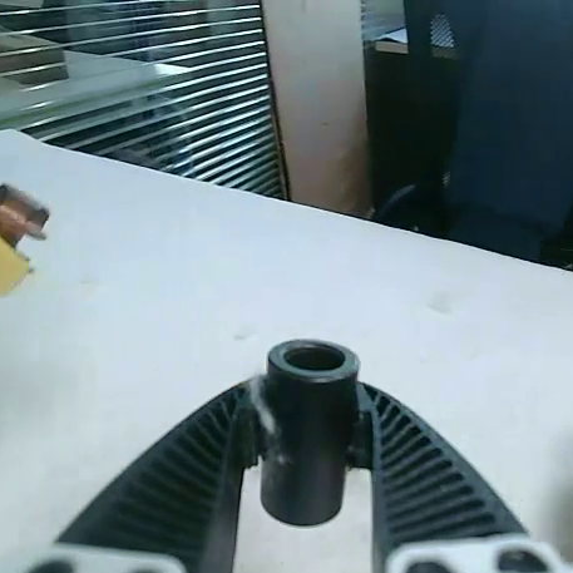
At full length, the sleeve at (x=309, y=433) measures close to 4.2 centimetres.
Width-wise, the sleeve at (x=309, y=433) comes in at 2.0 centimetres.
From the viewpoint of this photo, the sleeve at (x=309, y=433) is 11.8 centimetres away.
